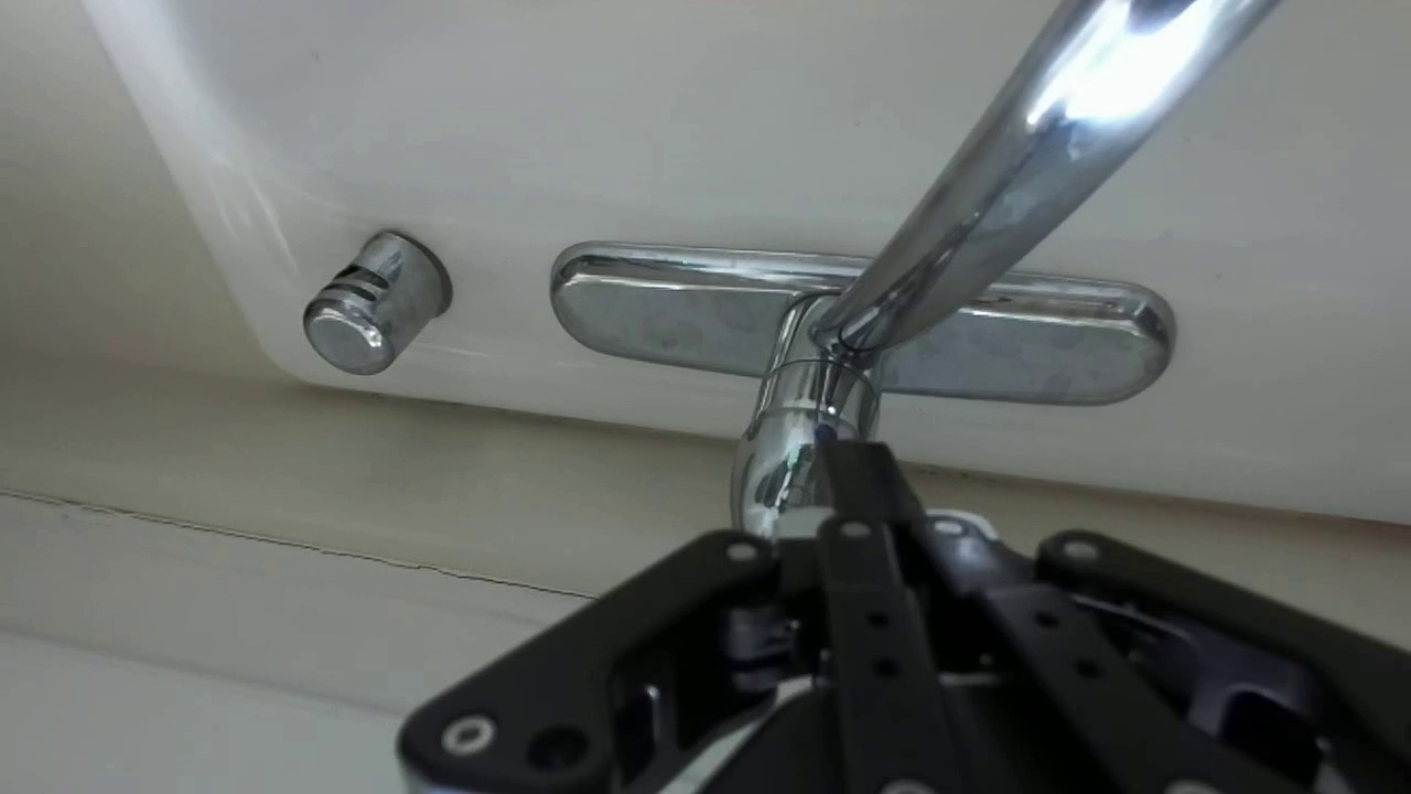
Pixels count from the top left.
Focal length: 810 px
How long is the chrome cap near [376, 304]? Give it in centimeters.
7cm, roughly.

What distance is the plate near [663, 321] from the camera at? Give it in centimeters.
I'd estimate 37cm.

